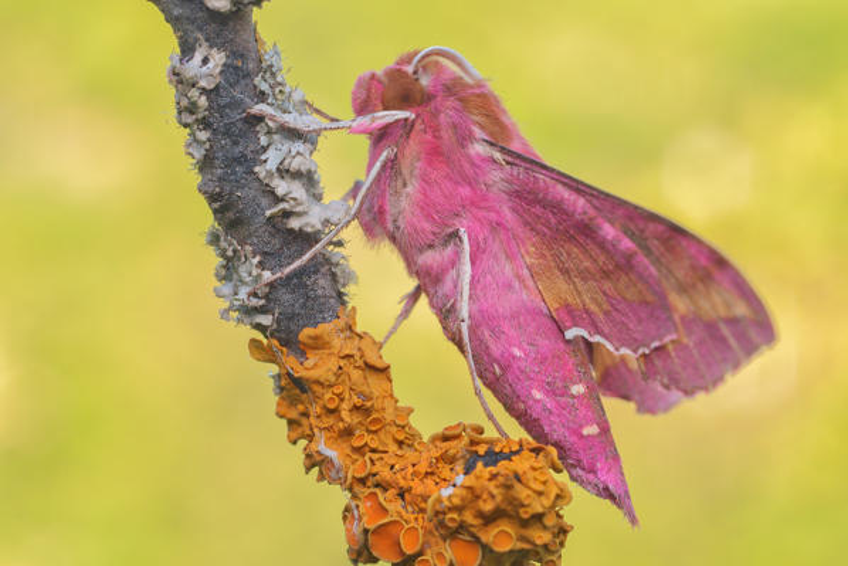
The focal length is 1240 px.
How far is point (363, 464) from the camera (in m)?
0.046
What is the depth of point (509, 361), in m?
0.052
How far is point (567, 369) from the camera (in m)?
0.052
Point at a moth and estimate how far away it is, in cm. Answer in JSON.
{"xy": [539, 264], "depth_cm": 5.3}
